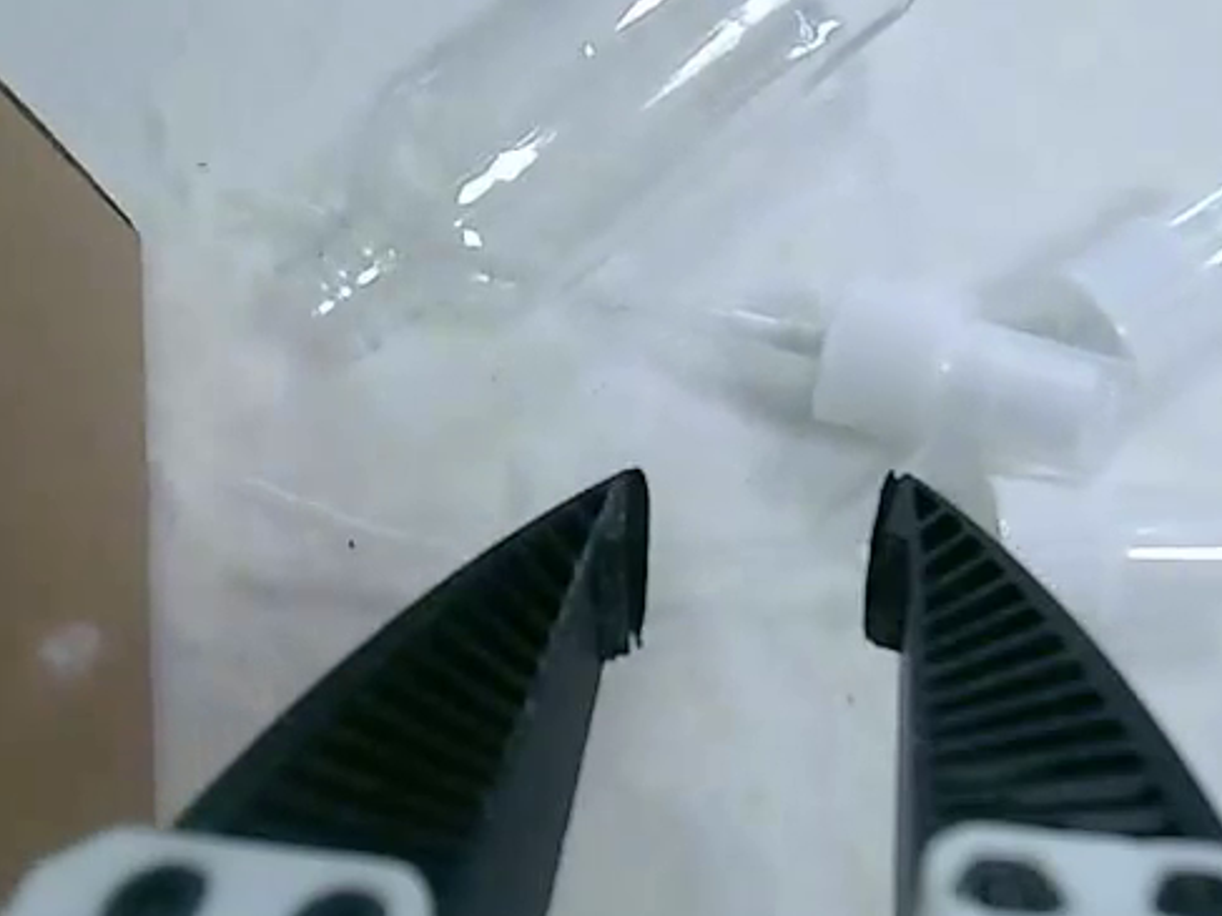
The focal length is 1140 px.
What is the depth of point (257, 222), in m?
0.21
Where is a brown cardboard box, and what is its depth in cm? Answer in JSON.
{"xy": [23, 739], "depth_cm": 13.3}
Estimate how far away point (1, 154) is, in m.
0.16
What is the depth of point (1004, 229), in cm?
19.9
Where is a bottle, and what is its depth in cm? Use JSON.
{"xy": [503, 161], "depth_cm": 20.7}
